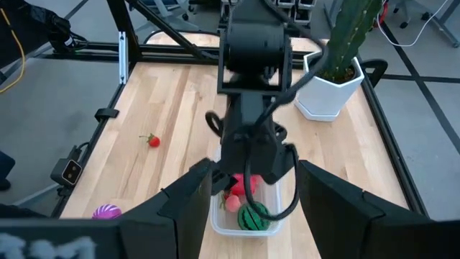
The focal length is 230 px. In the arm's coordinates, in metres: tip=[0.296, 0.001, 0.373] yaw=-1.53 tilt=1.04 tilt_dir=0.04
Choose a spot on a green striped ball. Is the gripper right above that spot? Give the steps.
Green striped ball: pixel (251, 222)
Spot straight below the gripper: below the picture
Error right in the picture ≈ 0.023 m
Error up in the picture ≈ 0.081 m
Picture right, in the arm's axes = (cos(yaw), sin(yaw)) = (cos(-1.53), sin(-1.53)) = (0.041, -0.999)
Picture up, in the arm's axes = (-sin(yaw), cos(yaw)) = (0.999, 0.041)
Move = error right · picture right + error up · picture up = 0.023 · (0.041, -0.999) + 0.081 · (0.999, 0.041) = (0.082, -0.020) m
Goal = tip + move = (0.296, 0.001) + (0.082, -0.020) = (0.378, -0.019) m
Distance to move = √(0.082² + (-0.020)²) = 0.084 m
Lined up (within 0.02 m)? 0.084 ≥ 0.02, so no
